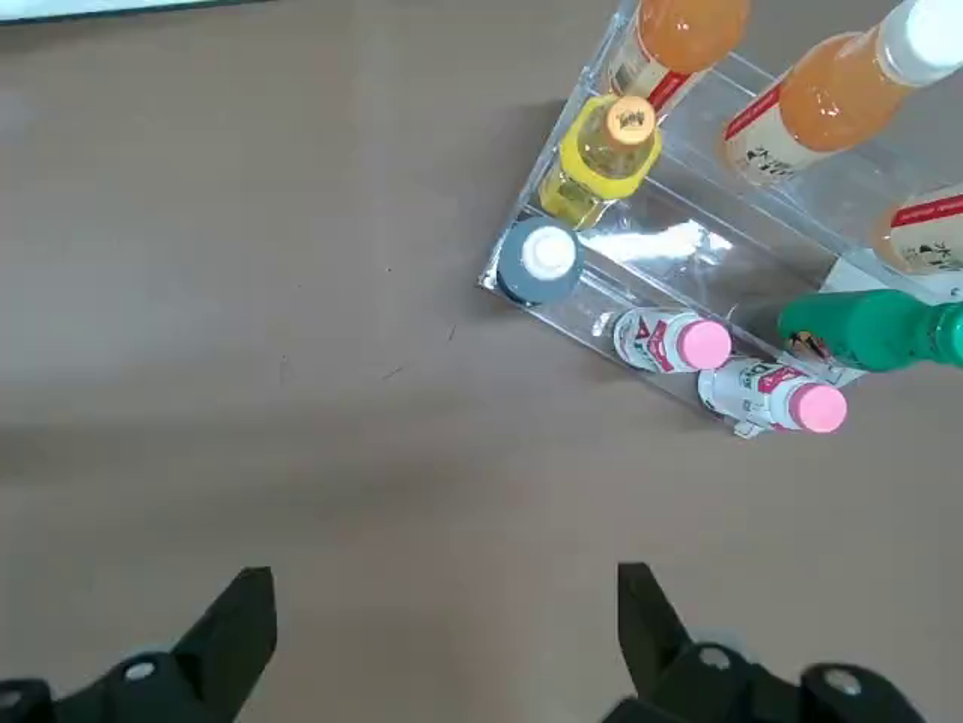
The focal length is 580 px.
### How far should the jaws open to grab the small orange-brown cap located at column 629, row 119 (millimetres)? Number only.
29

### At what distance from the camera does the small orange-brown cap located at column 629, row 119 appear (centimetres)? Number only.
33.7

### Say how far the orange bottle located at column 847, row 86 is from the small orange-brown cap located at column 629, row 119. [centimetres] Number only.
11.2

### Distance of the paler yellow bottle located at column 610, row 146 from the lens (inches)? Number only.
13.8

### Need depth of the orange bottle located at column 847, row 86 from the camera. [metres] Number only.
0.306

